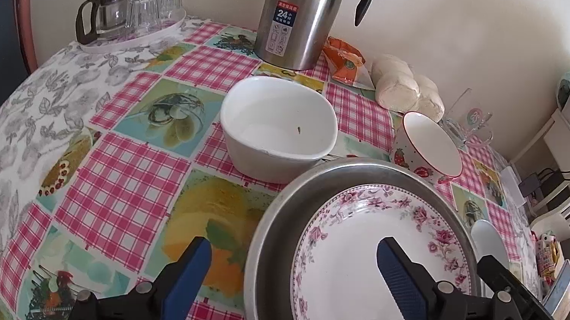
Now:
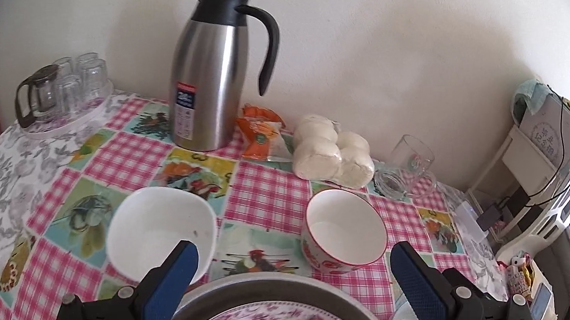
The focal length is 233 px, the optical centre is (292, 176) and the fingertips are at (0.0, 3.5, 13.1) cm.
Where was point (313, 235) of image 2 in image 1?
[412, 142]
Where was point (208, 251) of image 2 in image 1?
[331, 134]
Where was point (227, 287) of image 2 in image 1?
[349, 168]
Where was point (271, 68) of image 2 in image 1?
[368, 3]
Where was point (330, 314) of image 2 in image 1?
[433, 207]
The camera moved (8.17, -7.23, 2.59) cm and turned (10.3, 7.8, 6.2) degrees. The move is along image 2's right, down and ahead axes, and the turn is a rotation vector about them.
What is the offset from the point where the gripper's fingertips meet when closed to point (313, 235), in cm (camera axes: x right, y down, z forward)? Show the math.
Same point in image 1: (412, 142)
Lens distortion: too large to triangulate
Depth: about 24.6 cm
Right of the camera: about 2.3 cm
Down from the camera: about 6.4 cm
From the fingertips = (right, down, depth) - fingertips = (2.3, 6.4, 24.6) - (0.0, 3.5, 13.1) = (2.3, 2.9, 11.5) cm
Would the fingertips close on that exact spot? no
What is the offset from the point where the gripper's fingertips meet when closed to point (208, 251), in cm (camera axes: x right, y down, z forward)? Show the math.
Same point in image 1: (331, 134)
Lens distortion: too large to triangulate
Depth: about 20.0 cm
Right of the camera: about -7.9 cm
Down from the camera: about 7.0 cm
From the fingertips = (right, down, depth) - fingertips = (-7.9, 7.0, 20.0) - (0.0, 3.5, 13.1) = (-7.9, 3.5, 6.9) cm
Would the fingertips close on that exact spot? no
